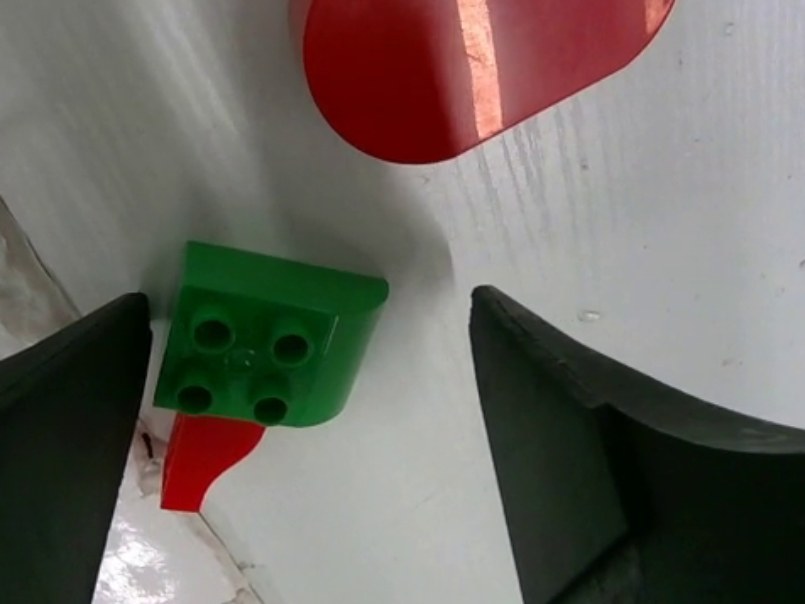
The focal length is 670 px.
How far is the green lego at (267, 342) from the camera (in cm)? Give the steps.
Physical size: about 4.2 cm
Edges: (171, 324), (359, 361)
Size in pixels = sqrt((359 - 171)^2 + (361 - 324)^2) = 192 px
Distance = focal length * physical size / size in pixels = 670 * 4.2 / 192 = 14.7 cm
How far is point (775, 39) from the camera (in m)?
0.145
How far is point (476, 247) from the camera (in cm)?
15.7
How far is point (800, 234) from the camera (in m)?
0.170
